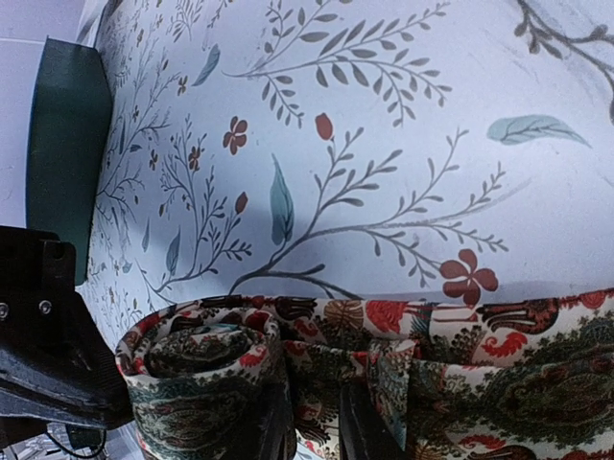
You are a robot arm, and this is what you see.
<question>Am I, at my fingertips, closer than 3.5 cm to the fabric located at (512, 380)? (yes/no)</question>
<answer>No.</answer>
